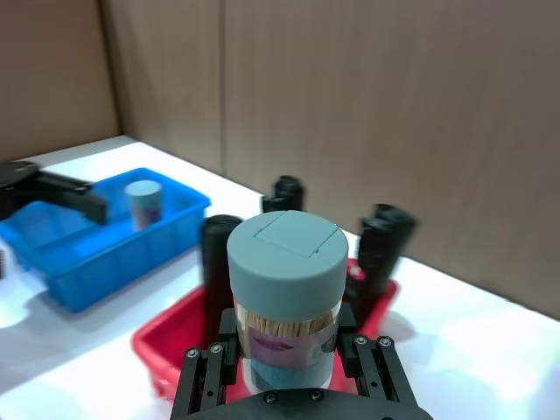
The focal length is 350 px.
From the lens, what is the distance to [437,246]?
536mm

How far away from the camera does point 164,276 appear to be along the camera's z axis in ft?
1.58

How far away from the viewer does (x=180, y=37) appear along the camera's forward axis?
69.0cm

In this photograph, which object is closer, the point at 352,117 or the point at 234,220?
the point at 234,220

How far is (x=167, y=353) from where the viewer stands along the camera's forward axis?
34.5 cm

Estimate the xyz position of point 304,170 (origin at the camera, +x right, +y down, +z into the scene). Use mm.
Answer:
(47, -74, 632)

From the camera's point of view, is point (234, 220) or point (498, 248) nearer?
point (234, 220)

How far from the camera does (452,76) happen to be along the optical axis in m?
0.44

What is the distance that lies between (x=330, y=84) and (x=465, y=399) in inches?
17.77

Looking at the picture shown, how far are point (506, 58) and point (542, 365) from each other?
35.8cm

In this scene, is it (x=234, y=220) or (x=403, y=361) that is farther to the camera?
(x=403, y=361)

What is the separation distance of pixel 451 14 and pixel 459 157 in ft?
0.59

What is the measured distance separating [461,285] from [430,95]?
0.926 ft

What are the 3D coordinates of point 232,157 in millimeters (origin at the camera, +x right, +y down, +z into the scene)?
(-97, -111, 731)

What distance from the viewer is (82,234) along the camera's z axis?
1.789ft

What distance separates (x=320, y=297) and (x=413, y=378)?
0.33 meters

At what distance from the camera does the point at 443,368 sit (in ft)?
1.27

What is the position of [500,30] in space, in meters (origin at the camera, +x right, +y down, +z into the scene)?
(0.257, -0.209, 0.395)

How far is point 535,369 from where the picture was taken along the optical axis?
1.267ft

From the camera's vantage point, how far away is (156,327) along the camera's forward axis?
32.1cm

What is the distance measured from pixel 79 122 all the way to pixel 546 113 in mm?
929

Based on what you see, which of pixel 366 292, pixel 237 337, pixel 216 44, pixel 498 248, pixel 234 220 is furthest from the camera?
pixel 216 44

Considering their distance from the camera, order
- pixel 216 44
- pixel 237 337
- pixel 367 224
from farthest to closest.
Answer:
pixel 216 44 → pixel 367 224 → pixel 237 337
